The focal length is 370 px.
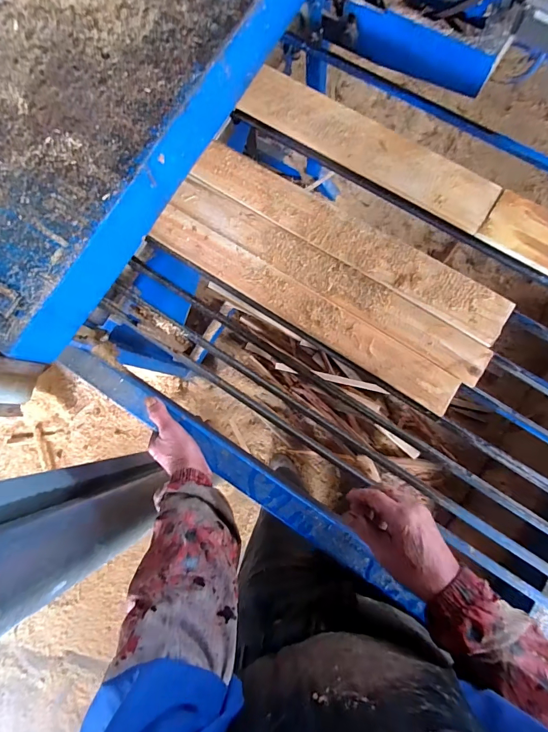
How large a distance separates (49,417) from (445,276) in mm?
1496

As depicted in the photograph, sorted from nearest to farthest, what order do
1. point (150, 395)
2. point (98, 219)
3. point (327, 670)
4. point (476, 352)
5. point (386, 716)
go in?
point (386, 716)
point (327, 670)
point (98, 219)
point (476, 352)
point (150, 395)

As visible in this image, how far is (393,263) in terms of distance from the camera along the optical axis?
501 millimetres

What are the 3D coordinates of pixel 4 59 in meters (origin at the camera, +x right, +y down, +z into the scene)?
(-0.333, -0.378, 0.456)

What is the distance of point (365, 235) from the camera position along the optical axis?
0.51 metres

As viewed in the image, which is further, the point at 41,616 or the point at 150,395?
the point at 41,616

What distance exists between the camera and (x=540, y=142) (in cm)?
148.2

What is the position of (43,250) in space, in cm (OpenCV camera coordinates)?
(-26.4, -13.3, 42.5)

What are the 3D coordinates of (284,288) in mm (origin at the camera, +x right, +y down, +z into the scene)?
(15, -107, 514)

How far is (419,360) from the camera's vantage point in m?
0.49

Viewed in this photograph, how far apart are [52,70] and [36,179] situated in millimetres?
139

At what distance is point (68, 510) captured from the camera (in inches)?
20.64

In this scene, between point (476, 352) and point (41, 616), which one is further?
point (41, 616)

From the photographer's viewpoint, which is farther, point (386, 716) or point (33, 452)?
point (33, 452)

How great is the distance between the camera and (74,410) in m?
1.43

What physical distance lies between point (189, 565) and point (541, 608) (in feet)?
1.42

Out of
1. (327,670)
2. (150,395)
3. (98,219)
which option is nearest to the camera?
(327,670)

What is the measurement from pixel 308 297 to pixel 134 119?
29.6 centimetres

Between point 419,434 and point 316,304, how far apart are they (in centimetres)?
96.9

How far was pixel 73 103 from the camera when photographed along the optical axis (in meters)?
0.44

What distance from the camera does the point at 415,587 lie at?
1.191ft

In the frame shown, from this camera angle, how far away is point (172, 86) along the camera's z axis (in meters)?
0.43

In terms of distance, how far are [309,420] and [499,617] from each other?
97.3 cm
